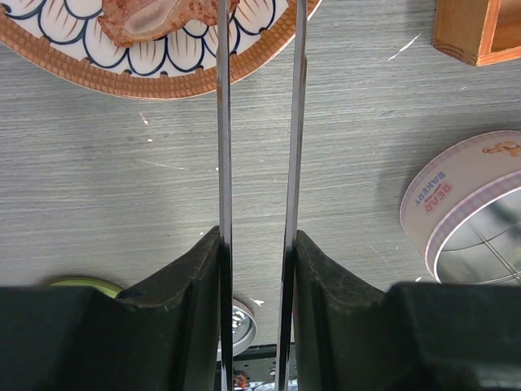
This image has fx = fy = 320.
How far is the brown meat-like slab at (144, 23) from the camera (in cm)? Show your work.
Real size ~ 6.4 cm
Endpoints: (99, 23), (216, 23)
Apparent size = 216 - 99 = 117 px
Distance from the camera = focal length * real size / apparent size = 320 * 6.4 / 117 = 17.5 cm
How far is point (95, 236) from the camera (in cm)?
29.3
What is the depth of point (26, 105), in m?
0.217
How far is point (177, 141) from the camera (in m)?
0.243
